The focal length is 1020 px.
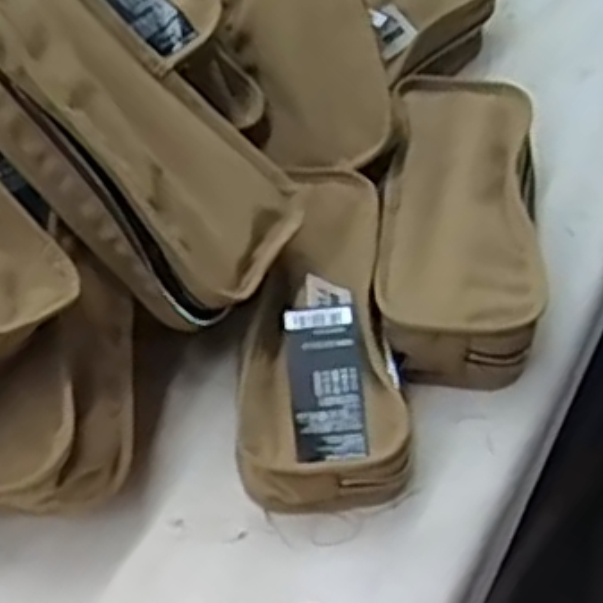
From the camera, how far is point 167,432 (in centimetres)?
54.5

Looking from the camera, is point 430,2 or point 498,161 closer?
point 498,161

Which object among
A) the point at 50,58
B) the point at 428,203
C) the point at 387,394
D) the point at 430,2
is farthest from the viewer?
the point at 430,2

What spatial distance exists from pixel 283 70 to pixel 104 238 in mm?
176

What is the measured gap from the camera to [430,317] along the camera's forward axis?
0.525 m

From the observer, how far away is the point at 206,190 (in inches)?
19.80

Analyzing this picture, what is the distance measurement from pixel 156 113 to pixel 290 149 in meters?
0.128

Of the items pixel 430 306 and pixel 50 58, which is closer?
pixel 50 58

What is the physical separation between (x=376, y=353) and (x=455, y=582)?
0.401ft

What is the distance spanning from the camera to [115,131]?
0.473 meters

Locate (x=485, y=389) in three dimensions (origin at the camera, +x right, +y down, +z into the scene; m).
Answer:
(0.099, 0.048, 0.557)

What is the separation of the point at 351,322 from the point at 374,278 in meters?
0.042

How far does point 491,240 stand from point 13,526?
0.961ft

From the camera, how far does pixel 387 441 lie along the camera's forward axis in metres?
0.487

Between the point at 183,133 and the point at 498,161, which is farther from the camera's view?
the point at 498,161

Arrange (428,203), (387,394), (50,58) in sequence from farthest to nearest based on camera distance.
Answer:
(428,203) > (387,394) > (50,58)

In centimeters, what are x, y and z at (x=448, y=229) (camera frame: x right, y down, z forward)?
(7.9, -3.8, 56.3)

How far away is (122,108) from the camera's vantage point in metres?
0.485

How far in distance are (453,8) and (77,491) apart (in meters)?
0.396

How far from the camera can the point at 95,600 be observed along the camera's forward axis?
1.572 ft

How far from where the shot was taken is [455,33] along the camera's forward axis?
683 mm

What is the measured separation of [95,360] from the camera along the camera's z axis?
18.98 inches

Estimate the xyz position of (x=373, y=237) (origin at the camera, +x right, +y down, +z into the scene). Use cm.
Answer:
(3.8, -3.4, 55.8)
